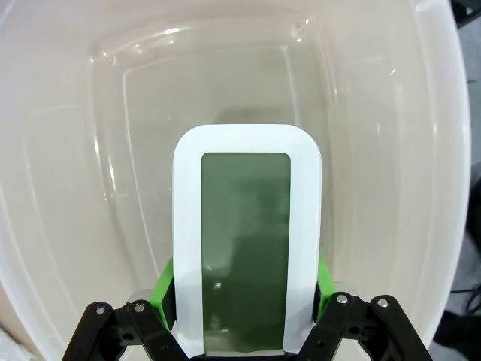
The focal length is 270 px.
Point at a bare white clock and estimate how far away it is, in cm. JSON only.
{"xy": [247, 241], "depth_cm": 11.0}
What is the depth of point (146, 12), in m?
0.151
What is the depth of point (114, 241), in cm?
19.9
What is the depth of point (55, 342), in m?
0.116
